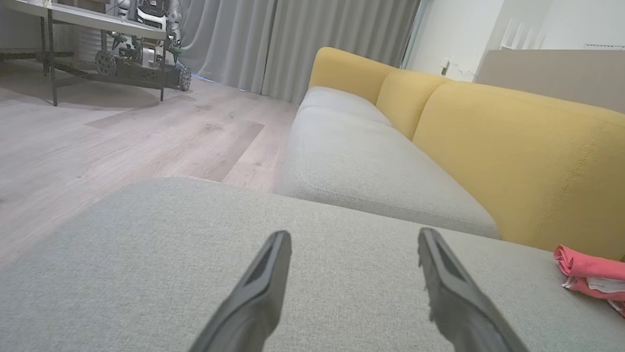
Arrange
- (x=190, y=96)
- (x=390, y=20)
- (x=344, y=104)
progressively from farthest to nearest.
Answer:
(x=390, y=20)
(x=190, y=96)
(x=344, y=104)

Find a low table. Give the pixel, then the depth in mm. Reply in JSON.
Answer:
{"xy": [74, 15], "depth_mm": 1784}

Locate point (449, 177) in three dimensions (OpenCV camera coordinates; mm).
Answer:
(446, 5, 1009)

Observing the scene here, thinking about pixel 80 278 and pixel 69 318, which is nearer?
pixel 69 318

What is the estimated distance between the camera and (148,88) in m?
2.46

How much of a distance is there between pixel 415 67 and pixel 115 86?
2475 mm

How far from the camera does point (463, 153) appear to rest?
1.15 meters

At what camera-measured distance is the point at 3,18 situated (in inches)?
77.64

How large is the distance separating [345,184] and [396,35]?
329.2cm

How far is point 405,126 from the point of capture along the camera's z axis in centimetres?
187.8

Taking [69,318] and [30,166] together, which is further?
[30,166]

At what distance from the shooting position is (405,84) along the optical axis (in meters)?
2.11

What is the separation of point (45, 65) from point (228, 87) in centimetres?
157.0

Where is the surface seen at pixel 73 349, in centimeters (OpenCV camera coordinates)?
(-17.3, 12.6, 24.1)

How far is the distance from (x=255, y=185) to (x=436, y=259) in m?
1.41

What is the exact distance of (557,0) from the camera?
161.3 centimetres

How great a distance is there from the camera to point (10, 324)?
0.25 m

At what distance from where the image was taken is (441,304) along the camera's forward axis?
7.6 centimetres

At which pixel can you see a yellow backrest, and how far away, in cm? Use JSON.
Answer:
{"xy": [524, 151], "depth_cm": 82.9}
